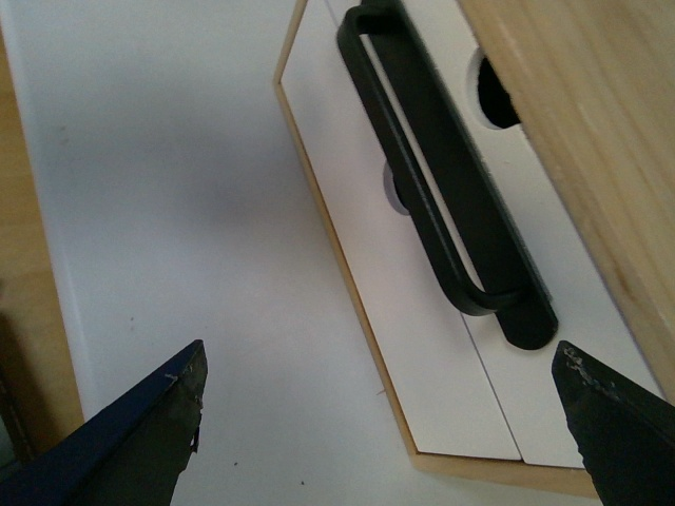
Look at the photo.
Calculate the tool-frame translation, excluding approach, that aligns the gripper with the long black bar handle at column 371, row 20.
right 0.9 centimeters / up 6.8 centimeters
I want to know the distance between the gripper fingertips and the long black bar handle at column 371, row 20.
around 18.7 centimeters
